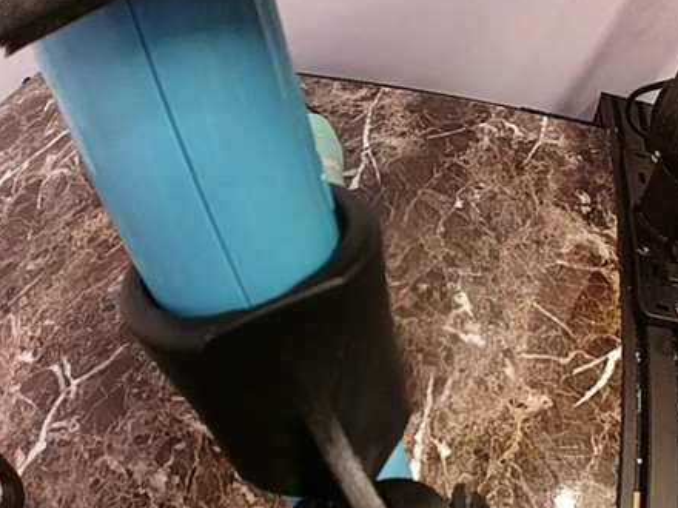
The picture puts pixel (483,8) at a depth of 50 cm.
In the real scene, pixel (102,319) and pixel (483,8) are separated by 46 cm, point to point.
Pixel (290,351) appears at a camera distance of 7 cm.
